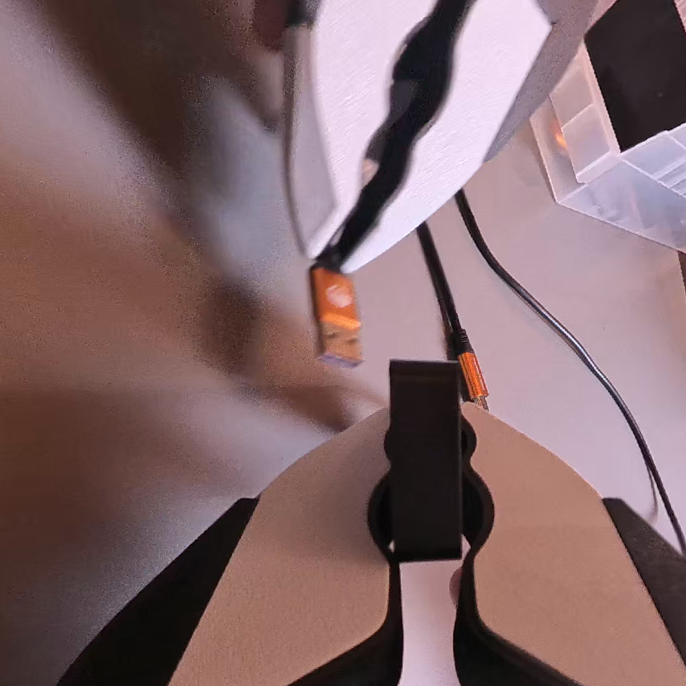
Does point (223, 423) appear deeper in the image than the slim black hub near (425, 470)? (yes/no)
yes
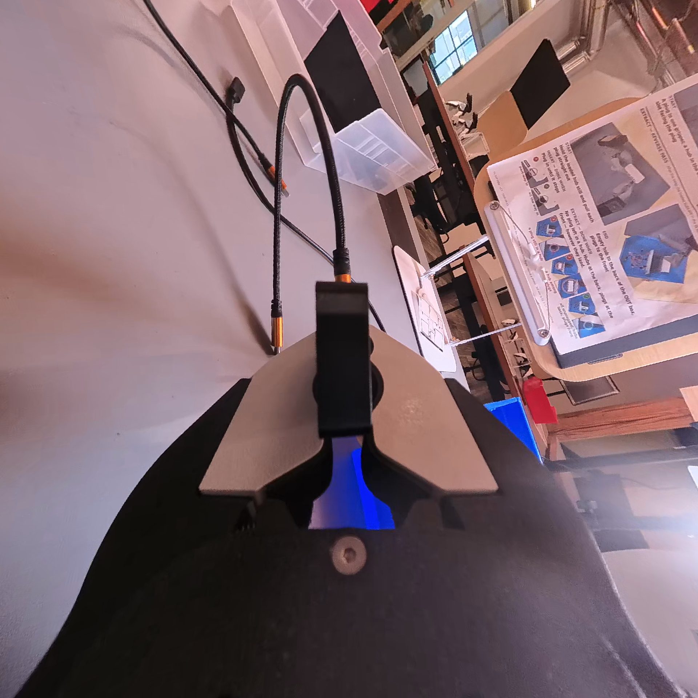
Does the slim black hub near (341, 355) appear deeper in the image than point (20, 380)? (yes/no)
no
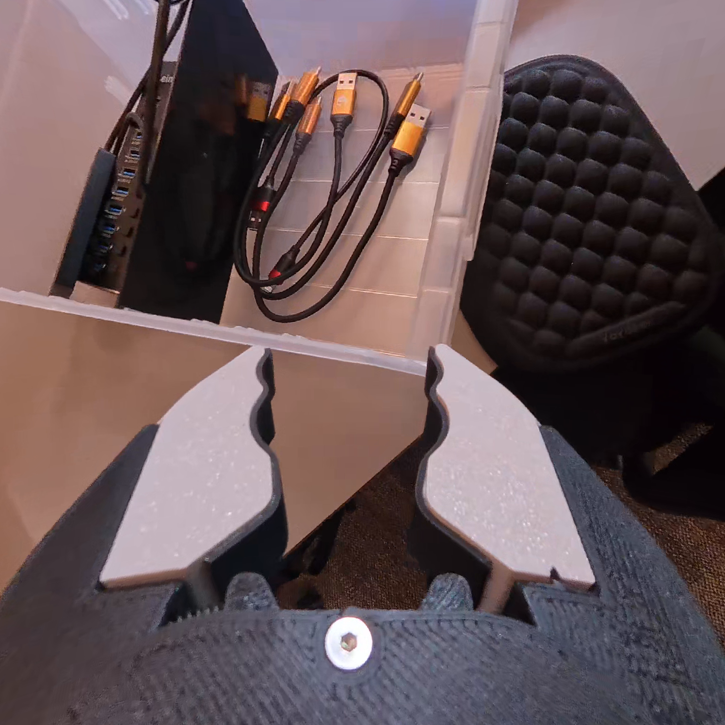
Does point (78, 12) appear deeper in the image than the black divider near (208, 137)? (yes/no)
yes
